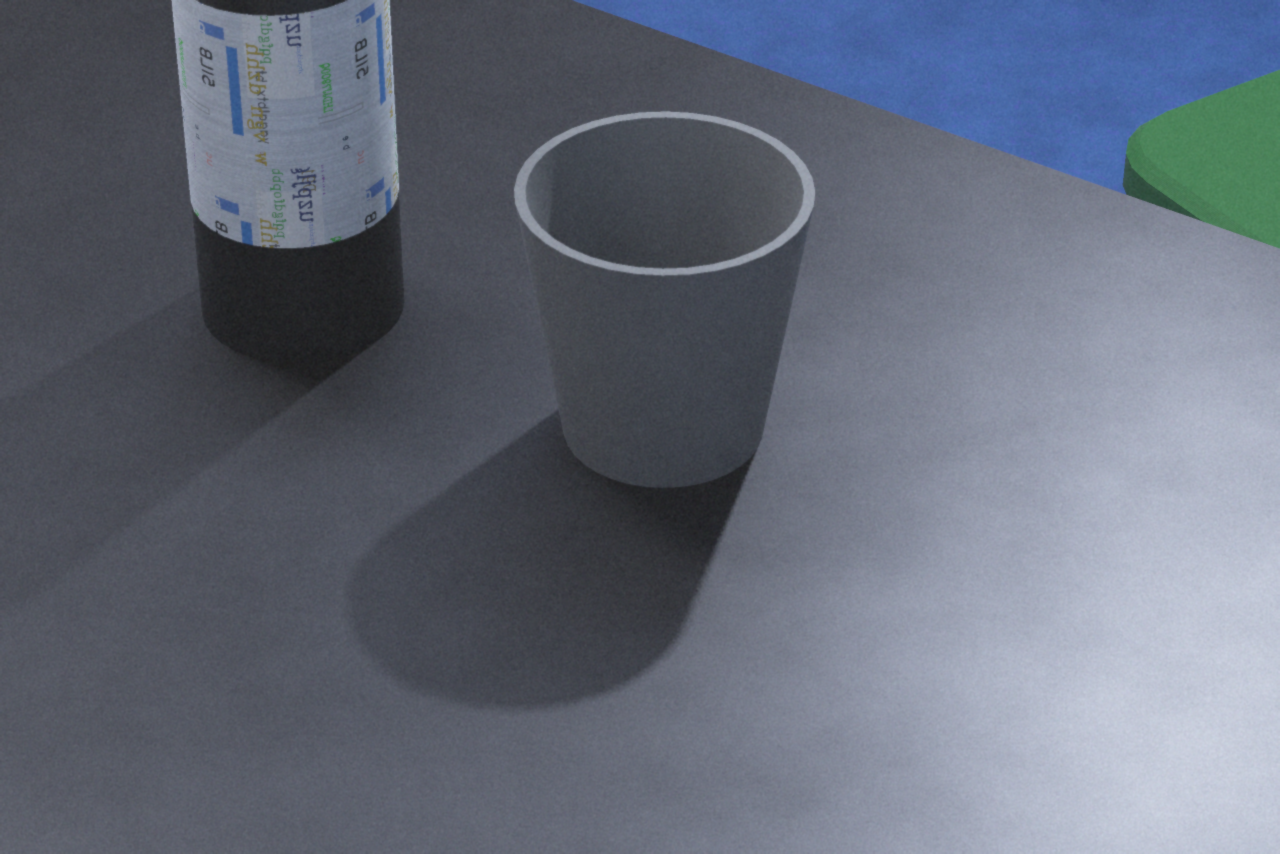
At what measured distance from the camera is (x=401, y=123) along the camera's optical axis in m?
1.074

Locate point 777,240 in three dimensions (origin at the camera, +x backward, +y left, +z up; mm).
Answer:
(-877, -36, 49)

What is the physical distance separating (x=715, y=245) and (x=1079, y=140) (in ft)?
5.075

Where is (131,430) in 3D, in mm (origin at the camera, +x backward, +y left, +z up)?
(-943, 143, -1)

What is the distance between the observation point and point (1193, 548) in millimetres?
900

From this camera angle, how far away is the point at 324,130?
92.5 centimetres

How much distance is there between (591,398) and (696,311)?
0.156ft

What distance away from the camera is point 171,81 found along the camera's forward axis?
1095 millimetres

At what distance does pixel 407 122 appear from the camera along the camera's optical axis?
1074mm

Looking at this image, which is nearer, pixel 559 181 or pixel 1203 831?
pixel 1203 831

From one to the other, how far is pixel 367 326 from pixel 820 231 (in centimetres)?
14.8

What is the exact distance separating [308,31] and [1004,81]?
5.445 ft

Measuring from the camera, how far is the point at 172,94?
1088 mm

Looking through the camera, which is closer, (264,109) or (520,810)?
(520,810)

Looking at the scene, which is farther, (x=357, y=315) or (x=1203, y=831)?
(x=357, y=315)

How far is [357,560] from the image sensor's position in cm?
89.6

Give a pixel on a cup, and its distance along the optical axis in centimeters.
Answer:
(656, 334), 88.0 centimeters

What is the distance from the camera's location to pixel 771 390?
3.038 ft
